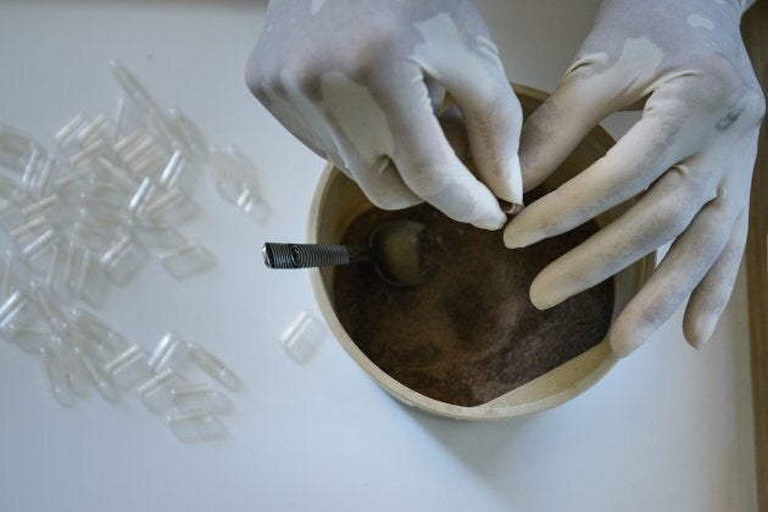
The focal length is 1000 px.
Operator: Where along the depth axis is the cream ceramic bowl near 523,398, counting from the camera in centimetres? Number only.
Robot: 32
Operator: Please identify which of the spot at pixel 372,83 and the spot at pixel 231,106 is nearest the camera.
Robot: spot at pixel 372,83
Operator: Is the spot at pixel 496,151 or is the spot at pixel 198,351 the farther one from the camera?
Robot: spot at pixel 198,351
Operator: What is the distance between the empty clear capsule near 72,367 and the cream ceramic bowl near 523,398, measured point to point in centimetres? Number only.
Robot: 16
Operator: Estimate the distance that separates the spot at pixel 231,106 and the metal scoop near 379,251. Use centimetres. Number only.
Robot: 8
